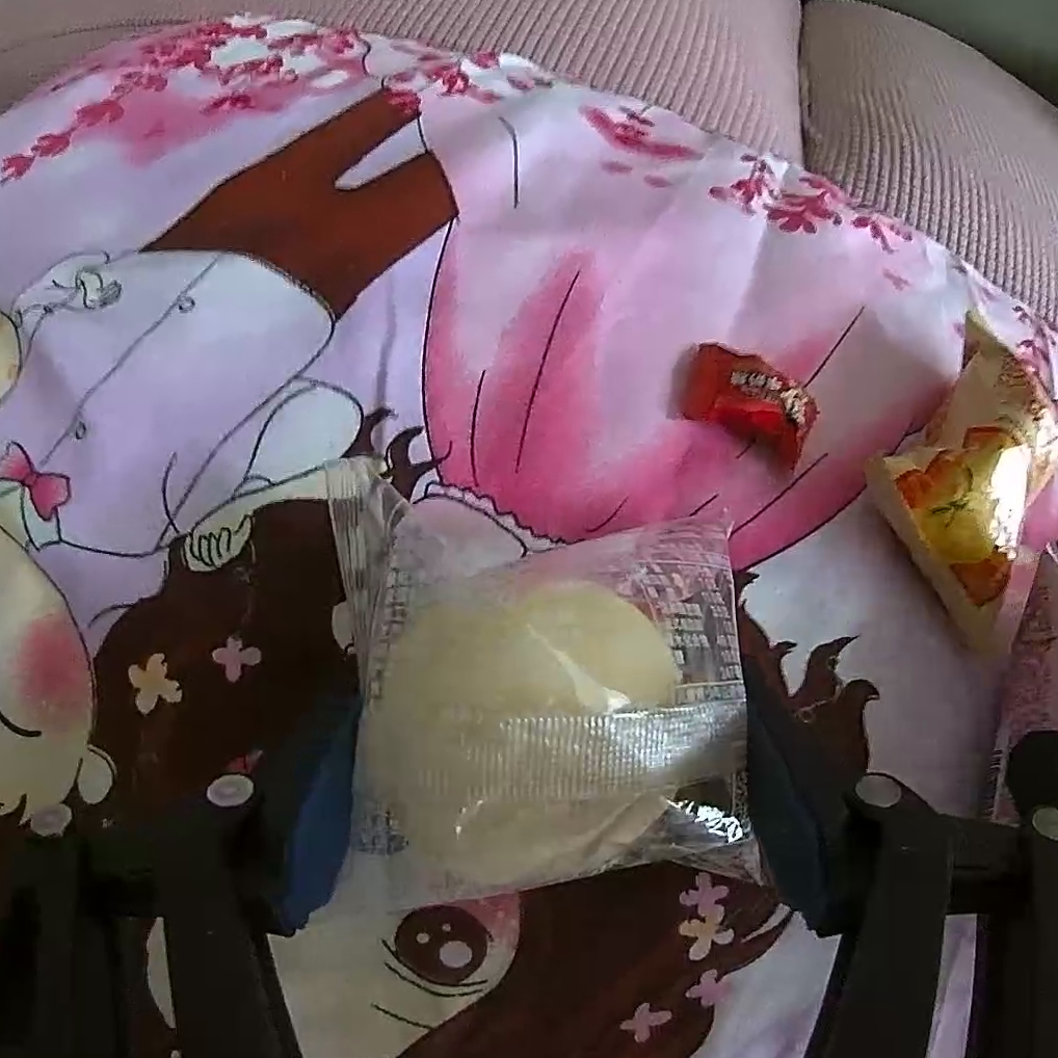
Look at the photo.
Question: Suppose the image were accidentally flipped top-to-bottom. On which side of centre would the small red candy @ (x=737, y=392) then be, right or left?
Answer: right

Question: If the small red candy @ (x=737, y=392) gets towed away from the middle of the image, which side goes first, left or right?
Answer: right

